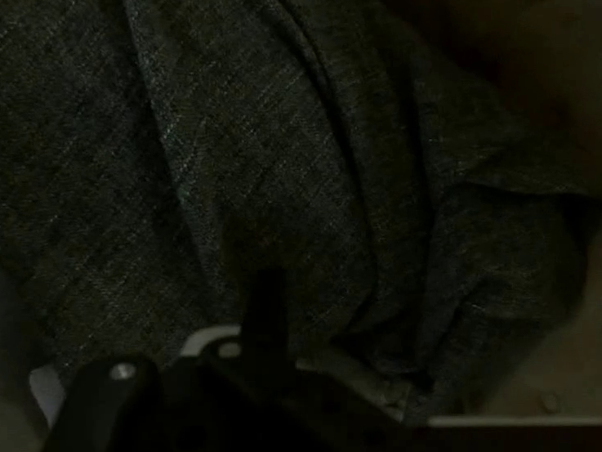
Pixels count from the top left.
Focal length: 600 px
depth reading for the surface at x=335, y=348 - 65 cm.
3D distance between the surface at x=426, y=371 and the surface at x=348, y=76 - 30 cm.
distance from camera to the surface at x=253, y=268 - 49 cm.
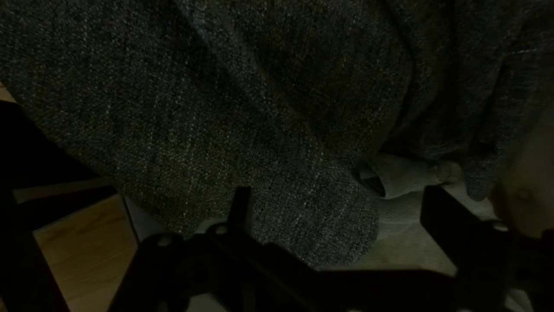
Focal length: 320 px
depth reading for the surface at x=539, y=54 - 27 cm.
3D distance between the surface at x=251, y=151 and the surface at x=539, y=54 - 26 cm.
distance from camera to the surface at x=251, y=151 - 28 cm.
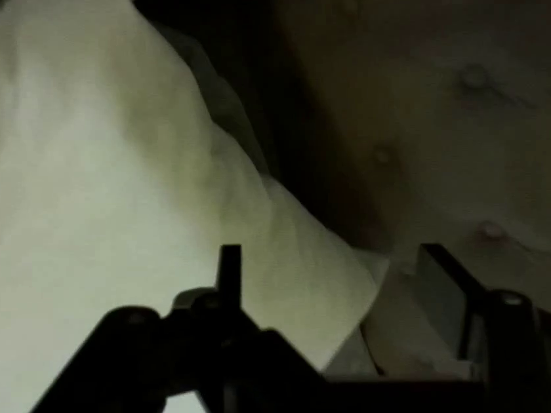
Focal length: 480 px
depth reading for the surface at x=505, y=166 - 47 cm.
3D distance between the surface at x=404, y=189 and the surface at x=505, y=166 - 10 cm.
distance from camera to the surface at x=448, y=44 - 40 cm.
